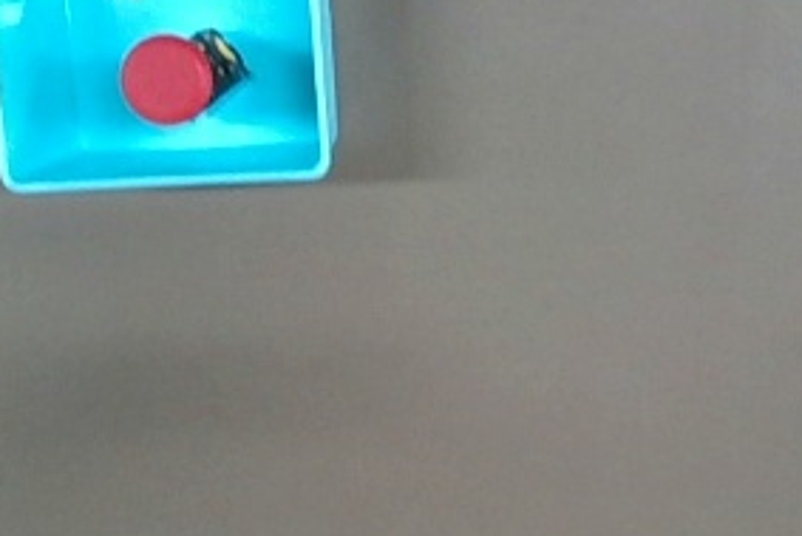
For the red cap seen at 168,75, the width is 0.04 m.
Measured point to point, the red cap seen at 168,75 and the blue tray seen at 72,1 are 0.11 m apart.
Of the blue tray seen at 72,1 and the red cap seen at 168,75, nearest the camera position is the red cap.
